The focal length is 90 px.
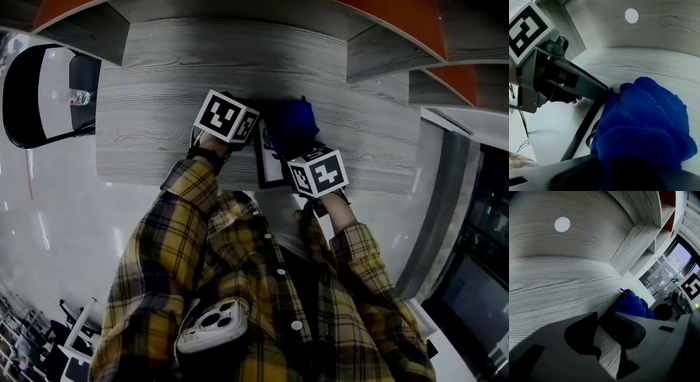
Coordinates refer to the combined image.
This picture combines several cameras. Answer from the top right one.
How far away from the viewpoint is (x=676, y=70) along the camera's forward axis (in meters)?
0.171

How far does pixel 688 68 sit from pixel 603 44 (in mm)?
359

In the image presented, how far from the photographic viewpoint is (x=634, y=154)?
0.075 meters

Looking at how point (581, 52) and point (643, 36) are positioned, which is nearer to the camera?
point (643, 36)

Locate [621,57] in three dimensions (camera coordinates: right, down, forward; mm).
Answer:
(55, -123, 284)

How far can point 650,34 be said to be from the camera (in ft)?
0.795

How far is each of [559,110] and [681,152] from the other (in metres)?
0.259

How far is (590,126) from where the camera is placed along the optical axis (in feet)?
0.481

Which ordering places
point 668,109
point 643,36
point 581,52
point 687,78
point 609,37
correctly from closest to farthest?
point 668,109 → point 687,78 → point 643,36 → point 609,37 → point 581,52

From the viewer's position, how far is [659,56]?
8.99 inches

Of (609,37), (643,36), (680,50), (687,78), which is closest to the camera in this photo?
(687,78)

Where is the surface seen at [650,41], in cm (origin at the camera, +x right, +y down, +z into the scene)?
(14.9, -18.5, 26.1)

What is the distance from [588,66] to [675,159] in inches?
13.59

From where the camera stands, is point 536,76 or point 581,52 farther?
point 581,52

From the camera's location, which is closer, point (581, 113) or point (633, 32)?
point (581, 113)

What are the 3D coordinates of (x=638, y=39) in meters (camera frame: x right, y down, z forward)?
(0.116, -0.203, 0.284)

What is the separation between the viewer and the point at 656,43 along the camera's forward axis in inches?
9.94

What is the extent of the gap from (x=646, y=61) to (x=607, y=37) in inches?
9.18

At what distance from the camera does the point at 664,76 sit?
0.171 meters

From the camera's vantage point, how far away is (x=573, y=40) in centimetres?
44.0

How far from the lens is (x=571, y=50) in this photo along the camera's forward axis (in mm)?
451

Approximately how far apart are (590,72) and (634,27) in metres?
0.213

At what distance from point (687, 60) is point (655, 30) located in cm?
13.0
